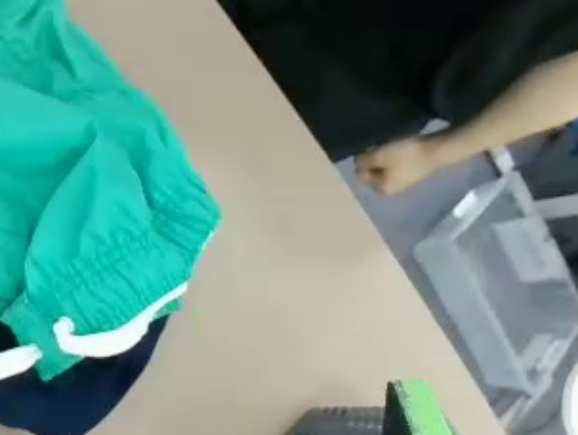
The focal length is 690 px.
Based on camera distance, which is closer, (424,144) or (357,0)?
(357,0)

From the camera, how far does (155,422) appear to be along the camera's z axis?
1.585 feet

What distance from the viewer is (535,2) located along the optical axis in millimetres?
541

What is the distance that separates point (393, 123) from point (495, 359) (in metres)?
1.278

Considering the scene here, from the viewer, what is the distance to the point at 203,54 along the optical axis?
556 mm

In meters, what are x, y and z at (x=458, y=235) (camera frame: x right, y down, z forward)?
(0.484, 0.047, 1.943)

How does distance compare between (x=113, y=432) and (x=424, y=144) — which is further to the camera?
(x=424, y=144)

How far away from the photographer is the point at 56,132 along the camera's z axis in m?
0.332

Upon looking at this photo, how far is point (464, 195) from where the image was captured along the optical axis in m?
1.987

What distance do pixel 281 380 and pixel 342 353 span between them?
0.064 metres

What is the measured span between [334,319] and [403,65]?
0.852 feet

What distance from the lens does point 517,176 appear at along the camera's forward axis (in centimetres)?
198.5

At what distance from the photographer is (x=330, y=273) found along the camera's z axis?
58.7 centimetres

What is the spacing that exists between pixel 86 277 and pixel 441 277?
5.152 feet

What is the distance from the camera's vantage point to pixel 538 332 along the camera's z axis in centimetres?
201.6

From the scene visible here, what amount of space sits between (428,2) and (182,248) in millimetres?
347

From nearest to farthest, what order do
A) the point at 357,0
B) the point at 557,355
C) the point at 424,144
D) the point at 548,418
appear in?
1. the point at 357,0
2. the point at 424,144
3. the point at 557,355
4. the point at 548,418

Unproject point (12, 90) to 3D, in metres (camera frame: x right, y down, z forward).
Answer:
(-0.140, -0.067, 0.333)

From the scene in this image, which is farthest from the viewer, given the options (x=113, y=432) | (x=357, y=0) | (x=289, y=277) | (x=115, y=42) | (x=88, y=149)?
(x=357, y=0)

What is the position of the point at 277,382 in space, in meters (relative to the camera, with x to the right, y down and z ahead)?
(-0.008, 0.131, 0.543)

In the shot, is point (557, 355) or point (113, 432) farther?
point (557, 355)

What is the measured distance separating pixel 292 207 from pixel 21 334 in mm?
278

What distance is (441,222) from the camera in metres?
1.864
